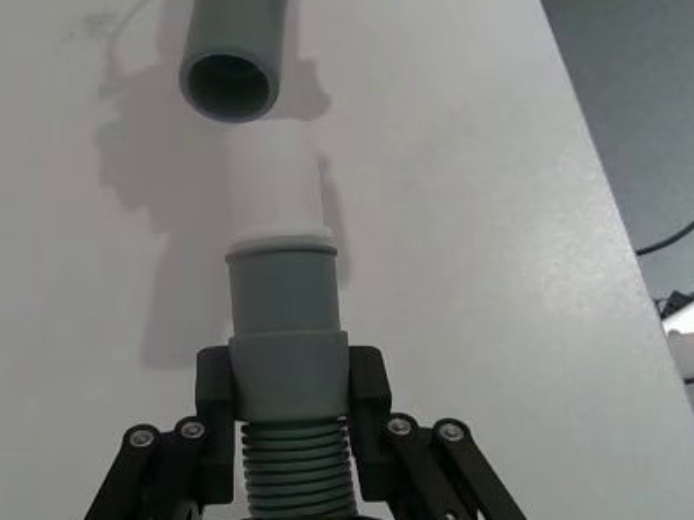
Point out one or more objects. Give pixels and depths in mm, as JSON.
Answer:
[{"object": "spigot", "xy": [280, 192], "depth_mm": 163}, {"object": "open cuff", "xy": [234, 44], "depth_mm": 193}]

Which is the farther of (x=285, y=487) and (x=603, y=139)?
(x=603, y=139)

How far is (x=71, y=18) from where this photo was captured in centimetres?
33.2

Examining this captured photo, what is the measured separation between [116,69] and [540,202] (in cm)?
19.6

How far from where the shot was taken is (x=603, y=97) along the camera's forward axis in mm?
1189

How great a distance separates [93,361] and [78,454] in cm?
3.5

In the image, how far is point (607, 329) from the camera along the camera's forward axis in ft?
0.81

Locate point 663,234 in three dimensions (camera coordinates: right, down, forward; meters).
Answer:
(0.460, -0.036, 1.073)

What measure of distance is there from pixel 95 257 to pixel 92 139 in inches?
2.34

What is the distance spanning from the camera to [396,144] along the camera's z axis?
28.5 centimetres

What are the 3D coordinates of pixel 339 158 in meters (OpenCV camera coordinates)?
(-0.004, -0.041, 0.284)

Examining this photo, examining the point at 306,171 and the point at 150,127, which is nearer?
the point at 306,171

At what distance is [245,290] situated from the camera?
0.16m

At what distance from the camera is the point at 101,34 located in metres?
0.33

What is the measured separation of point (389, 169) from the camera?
281 millimetres

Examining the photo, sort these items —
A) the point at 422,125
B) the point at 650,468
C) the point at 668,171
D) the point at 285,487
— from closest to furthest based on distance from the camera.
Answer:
the point at 285,487
the point at 650,468
the point at 422,125
the point at 668,171

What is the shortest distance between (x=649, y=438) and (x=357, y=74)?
0.18 metres

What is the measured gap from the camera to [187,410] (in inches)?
9.57
